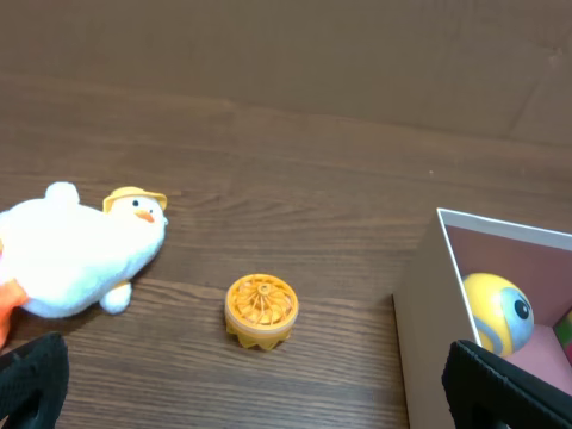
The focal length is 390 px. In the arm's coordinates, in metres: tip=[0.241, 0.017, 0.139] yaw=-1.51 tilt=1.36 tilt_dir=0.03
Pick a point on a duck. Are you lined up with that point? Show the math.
Duck: pixel (62, 252)
Going straight down, the gripper lands: below the picture
Error right in the picture ≈ -0.108 m
Error up in the picture ≈ 0.117 m
Picture right, in the arm's axes = (cos(yaw), sin(yaw)) = (cos(-1.51), sin(-1.51)) = (0.061, -0.998)
Picture up, in the arm's axes = (-sin(yaw), cos(yaw)) = (0.998, 0.061)
Move = error right × picture right + error up × picture up = -0.108 × (0.061, -0.998) + 0.117 × (0.998, 0.061) = (0.110, 0.115) m
Goal = tip + move = (0.241, 0.017) + (0.110, 0.115) = (0.351, 0.132) m
Distance to move = √(0.110² + 0.115²) = 0.159 m
Lined up (within 0.02 m)? 0.159 ≥ 0.02, so no
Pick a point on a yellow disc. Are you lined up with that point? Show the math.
Yellow disc: pixel (261, 298)
Going straight down, the gripper lands: below the picture
Error right in the picture ≈ 0.021 m
Error up in the picture ≈ 0.126 m
Picture right, in the arm's axes = (cos(yaw), sin(yaw)) = (cos(-1.51), sin(-1.51)) = (0.061, -0.998)
Picture up, in the arm's axes = (-sin(yaw), cos(yaw)) = (0.998, 0.061)
Move = error right × picture right + error up × picture up = 0.021 × (0.061, -0.998) + 0.126 × (0.998, 0.061) = (0.127, -0.013) m
Goal = tip + move = (0.241, 0.017) + (0.127, -0.013) = (0.368, 0.004) m
Distance to move = √(0.127² + (-0.013)²) = 0.128 m
Lined up (within 0.02 m)? 0.128 ≥ 0.02, so no
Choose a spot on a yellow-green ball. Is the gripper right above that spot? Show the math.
Yellow-green ball: pixel (499, 304)
Going straight down, the gripper lands: below the picture
Error right in the picture ≈ 0.174 m
Error up in the picture ≈ 0.109 m
Picture right, in the arm's axes = (cos(yaw), sin(yaw)) = (cos(-1.51), sin(-1.51)) = (0.061, -0.998)
Picture up, in the arm's axes = (-sin(yaw), cos(yaw)) = (0.998, 0.061)
Move = error right × picture right + error up × picture up = 0.174 × (0.061, -0.998) + 0.109 × (0.998, 0.061) = (0.119, -0.167) m
Goal = tip + move = (0.241, 0.017) + (0.119, -0.167) = (0.360, -0.150) m
Distance to move = √(0.119² + (-0.167)²) = 0.205 m
Lined up (within 0.02 m)? 0.205 ≥ 0.02, so no
